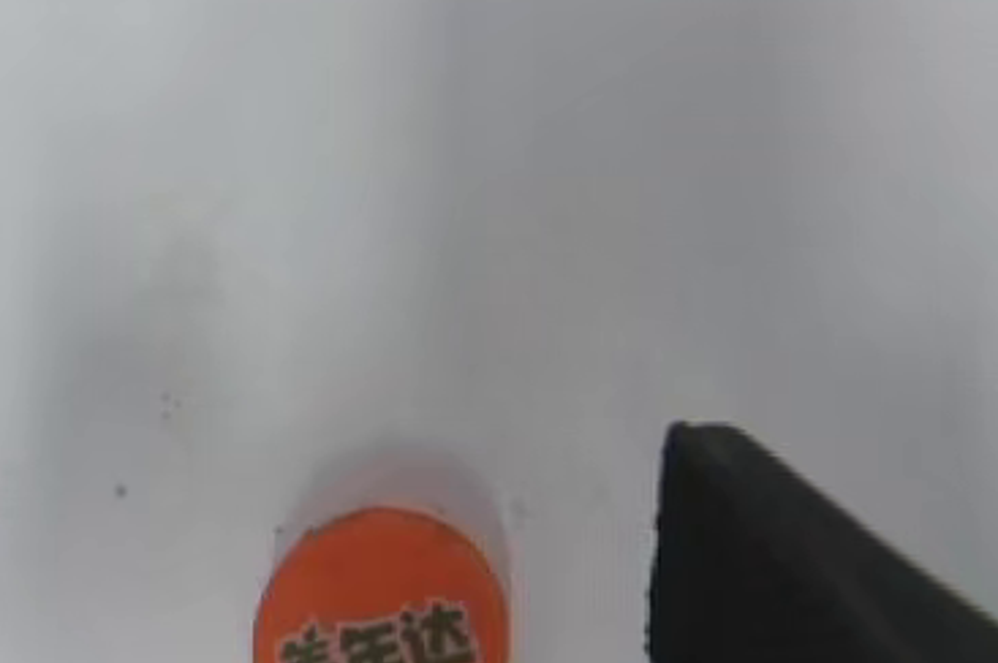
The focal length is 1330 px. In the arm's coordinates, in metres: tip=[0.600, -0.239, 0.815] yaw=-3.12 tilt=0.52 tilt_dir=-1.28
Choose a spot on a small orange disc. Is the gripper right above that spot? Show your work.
Small orange disc: at (382, 612)
Going straight down, the gripper lands at: (345, 496)
Offset right in the image ≈ 0.005 m
Offset up in the image ≈ -0.012 m
Image right, in the arm's axes = (cos(yaw), sin(yaw)) = (cos(-3.12), sin(-3.12)) = (-1.000, -0.022)
Image up, in the arm's axes = (-sin(yaw), cos(yaw)) = (0.022, -1.000)
Move = offset right · image right + offset up · image up = 0.005 · (-1.000, -0.022) + (-0.012) · (0.022, -1.000) = (-0.005, 0.012) m
Goal = tip + move = (0.600, -0.239) + (-0.005, 0.012) = (0.595, -0.227) m
Distance to move = √((-0.005)² + 0.012²) = 0.013 m
Lined up (within 0.02 m)? 0.013 < 0.02, so yes
